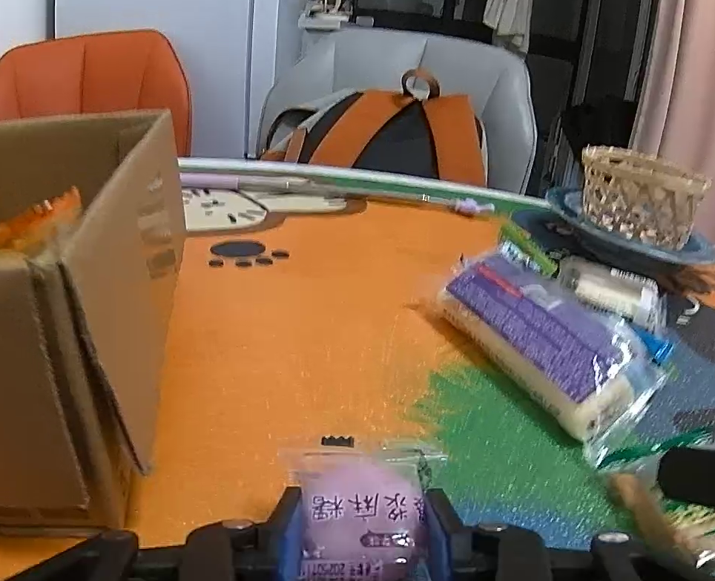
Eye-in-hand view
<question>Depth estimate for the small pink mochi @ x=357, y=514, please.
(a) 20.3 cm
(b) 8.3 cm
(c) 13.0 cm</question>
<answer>(c) 13.0 cm</answer>
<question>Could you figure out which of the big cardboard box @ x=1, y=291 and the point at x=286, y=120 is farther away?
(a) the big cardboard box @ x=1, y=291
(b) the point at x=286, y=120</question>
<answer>(b) the point at x=286, y=120</answer>
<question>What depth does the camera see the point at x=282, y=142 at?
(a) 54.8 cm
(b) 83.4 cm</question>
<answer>(b) 83.4 cm</answer>
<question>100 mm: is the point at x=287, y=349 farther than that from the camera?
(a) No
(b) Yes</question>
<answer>(b) Yes</answer>
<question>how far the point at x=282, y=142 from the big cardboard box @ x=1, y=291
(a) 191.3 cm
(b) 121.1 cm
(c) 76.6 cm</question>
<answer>(c) 76.6 cm</answer>
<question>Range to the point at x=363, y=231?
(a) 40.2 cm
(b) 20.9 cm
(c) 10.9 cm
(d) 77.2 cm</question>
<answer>(a) 40.2 cm</answer>
